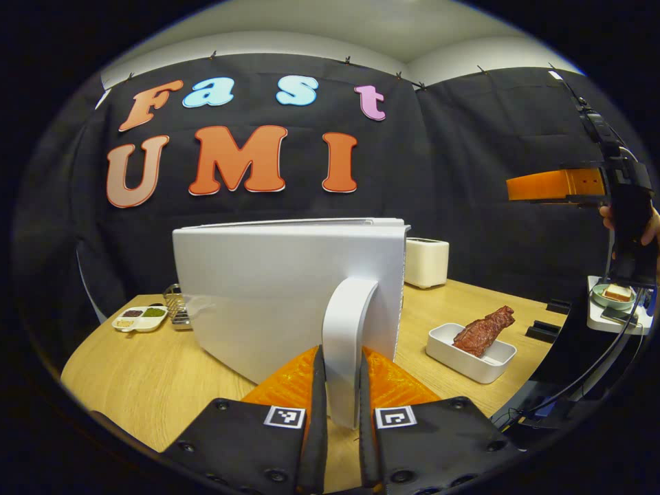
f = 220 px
Query: Which of point (295, 405) and point (265, 298) is the camera farther from?
(A) point (265, 298)
(B) point (295, 405)
Result: (A)
Query: Point (465, 254) vs point (166, 338), which is nearer the lens?
(A) point (166, 338)
(B) point (465, 254)
Result: (A)
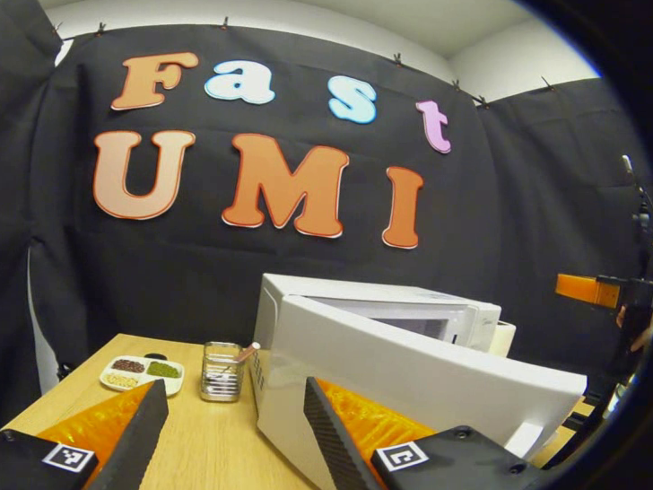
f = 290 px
Query: Which of point (47, 336) and point (208, 434) is the camera farther from?
(A) point (47, 336)
(B) point (208, 434)
Result: (A)
Query: Point (78, 146) vs point (221, 389), which is nearer the lens?
(A) point (221, 389)
(B) point (78, 146)
Result: (A)
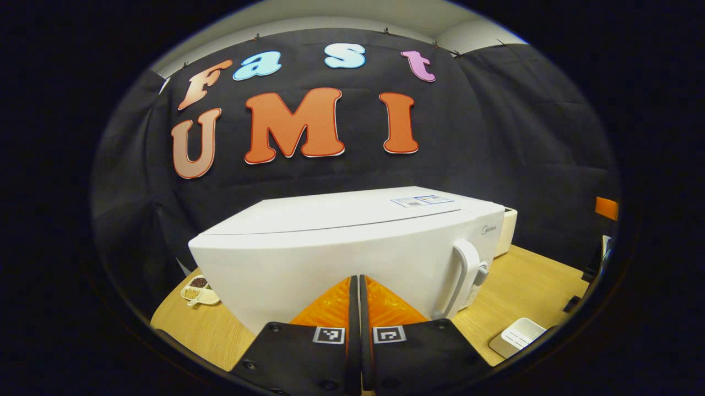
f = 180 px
Query: Which of point (261, 191) and point (481, 229) is the camera farther from?
(A) point (481, 229)
(B) point (261, 191)
Result: (B)
Query: Point (205, 165) vs point (428, 256), which is nearer the lens?
(A) point (428, 256)
(B) point (205, 165)
Result: (A)
